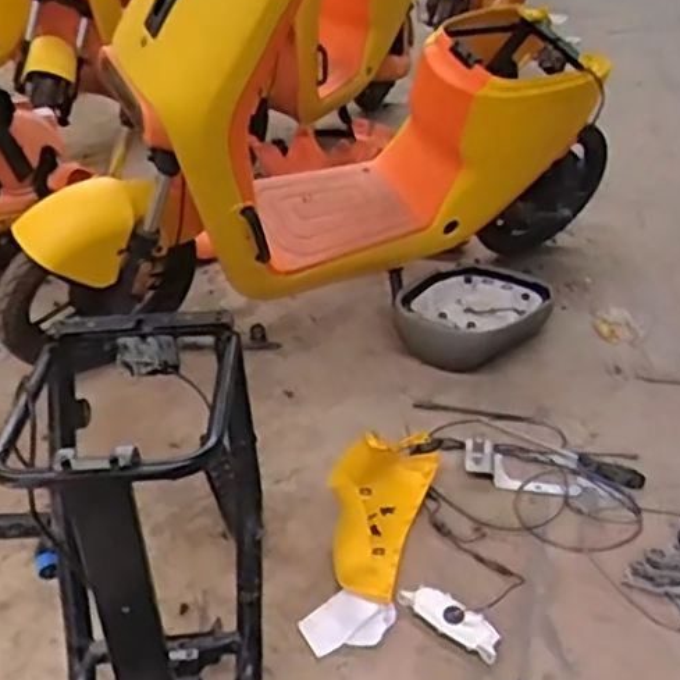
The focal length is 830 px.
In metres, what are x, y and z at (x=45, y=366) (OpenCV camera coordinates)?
(-0.320, 0.029, 0.911)

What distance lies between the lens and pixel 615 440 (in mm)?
1540

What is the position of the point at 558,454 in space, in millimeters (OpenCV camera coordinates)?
(386, 202, 1456)

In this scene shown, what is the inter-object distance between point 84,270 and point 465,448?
708 mm

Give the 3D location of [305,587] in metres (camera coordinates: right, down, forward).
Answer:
(-0.048, 0.345, 1.157)

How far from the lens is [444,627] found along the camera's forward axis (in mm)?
1096

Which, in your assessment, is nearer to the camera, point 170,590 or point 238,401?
point 238,401

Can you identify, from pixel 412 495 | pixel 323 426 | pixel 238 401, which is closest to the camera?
pixel 238 401

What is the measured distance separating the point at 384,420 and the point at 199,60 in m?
0.702

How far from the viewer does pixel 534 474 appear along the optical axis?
1.386 metres

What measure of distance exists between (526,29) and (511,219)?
1.485 feet

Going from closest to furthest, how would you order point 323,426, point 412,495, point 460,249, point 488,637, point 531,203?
point 488,637 < point 412,495 < point 323,426 < point 531,203 < point 460,249

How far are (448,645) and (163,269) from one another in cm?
88.5

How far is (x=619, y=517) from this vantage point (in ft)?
4.318

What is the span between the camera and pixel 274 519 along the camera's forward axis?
1295 mm

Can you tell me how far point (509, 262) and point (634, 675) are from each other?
1268 millimetres

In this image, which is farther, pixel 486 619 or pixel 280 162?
pixel 280 162

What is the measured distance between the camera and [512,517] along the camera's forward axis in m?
1.298

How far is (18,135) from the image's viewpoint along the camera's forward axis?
1845mm

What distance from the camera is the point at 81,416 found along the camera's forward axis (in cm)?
98.6

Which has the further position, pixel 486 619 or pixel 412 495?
pixel 412 495

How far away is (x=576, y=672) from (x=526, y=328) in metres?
0.736

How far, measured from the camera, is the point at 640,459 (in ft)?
4.812
